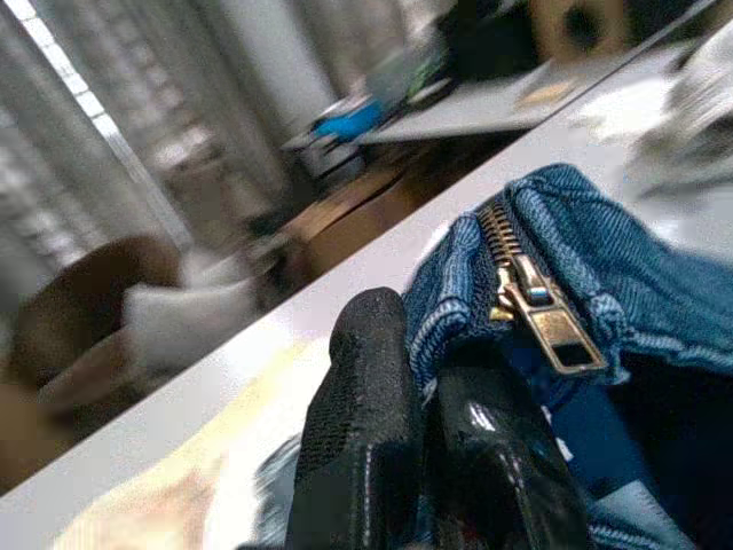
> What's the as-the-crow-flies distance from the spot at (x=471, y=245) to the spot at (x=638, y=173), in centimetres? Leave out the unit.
58.8
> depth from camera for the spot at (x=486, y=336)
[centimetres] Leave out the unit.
6.9
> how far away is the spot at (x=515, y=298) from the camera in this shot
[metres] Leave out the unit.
0.071
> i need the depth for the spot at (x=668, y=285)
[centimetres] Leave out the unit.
8.0
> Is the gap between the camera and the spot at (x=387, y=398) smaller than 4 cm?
no
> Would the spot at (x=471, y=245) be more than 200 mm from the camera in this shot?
no
